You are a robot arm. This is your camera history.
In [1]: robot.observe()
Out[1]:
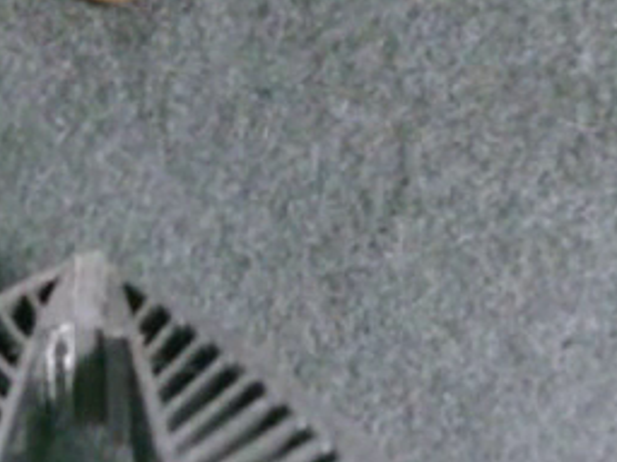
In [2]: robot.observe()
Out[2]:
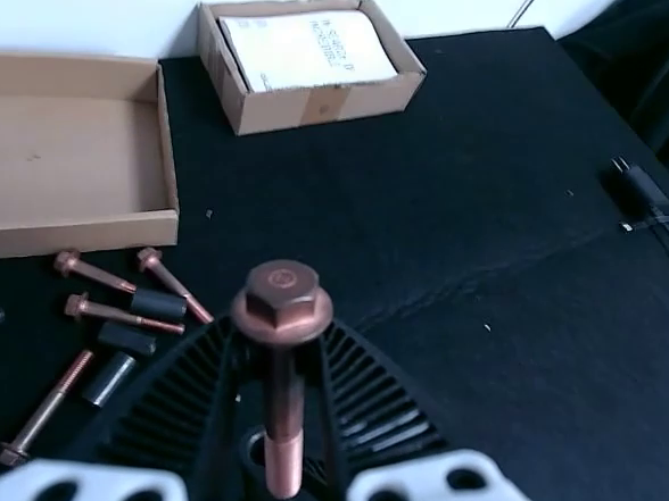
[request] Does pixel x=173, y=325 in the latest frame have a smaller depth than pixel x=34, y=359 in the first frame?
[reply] no
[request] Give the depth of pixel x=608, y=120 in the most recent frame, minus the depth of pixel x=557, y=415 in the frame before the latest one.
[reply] 18.8 inches
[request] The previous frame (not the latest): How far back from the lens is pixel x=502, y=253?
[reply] ~5.6 inches
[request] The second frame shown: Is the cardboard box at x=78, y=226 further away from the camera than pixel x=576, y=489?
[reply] no
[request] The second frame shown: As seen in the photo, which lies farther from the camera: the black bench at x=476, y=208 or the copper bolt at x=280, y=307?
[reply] the black bench
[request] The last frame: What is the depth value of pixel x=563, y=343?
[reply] ~17.0 inches
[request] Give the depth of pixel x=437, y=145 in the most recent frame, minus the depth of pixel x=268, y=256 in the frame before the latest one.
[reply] 14.6 inches
